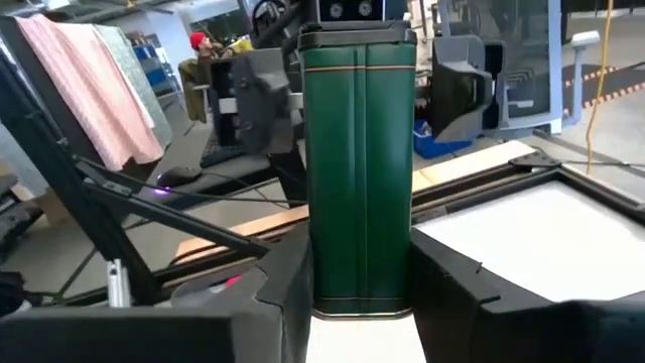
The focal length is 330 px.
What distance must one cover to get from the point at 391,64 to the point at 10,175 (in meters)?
4.028

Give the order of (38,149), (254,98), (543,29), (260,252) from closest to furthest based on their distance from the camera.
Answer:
1. (254,98)
2. (38,149)
3. (260,252)
4. (543,29)

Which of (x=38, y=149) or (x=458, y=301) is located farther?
(x=38, y=149)

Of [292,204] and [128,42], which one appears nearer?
[292,204]

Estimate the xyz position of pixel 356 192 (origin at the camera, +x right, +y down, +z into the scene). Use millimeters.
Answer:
(8, 3, 88)

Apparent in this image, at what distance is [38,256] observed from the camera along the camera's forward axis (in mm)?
2673

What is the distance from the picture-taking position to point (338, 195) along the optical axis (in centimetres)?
8.9

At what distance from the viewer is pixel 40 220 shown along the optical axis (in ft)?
10.917

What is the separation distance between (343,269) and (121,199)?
1.533ft

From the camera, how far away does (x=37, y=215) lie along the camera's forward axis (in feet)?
10.456

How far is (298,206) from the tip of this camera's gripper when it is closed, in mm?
668

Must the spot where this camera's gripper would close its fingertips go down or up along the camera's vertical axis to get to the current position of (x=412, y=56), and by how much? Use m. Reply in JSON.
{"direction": "up", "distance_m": 0.050}

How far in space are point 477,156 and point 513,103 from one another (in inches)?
56.18

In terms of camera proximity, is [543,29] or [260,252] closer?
[260,252]

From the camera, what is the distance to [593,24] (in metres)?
2.301

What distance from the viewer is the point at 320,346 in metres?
0.423

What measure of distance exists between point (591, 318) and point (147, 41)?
413.9 centimetres

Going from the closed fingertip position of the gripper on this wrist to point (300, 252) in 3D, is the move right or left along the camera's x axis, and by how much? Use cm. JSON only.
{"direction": "left", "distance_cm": 1.7}

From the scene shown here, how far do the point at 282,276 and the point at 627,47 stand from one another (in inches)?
169.45

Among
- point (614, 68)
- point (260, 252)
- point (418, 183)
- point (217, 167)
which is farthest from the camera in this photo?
point (614, 68)

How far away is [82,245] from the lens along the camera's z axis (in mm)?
2648

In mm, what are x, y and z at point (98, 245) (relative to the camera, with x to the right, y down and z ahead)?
(-336, 92, 474)

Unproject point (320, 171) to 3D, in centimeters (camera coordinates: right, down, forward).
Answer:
(-0.2, -0.3, 8.9)

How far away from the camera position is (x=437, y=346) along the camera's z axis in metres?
0.077

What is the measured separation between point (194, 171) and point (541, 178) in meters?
0.773

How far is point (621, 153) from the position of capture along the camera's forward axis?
1973 mm

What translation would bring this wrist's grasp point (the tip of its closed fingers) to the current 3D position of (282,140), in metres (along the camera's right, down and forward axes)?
(-0.038, -0.044, 0.089)
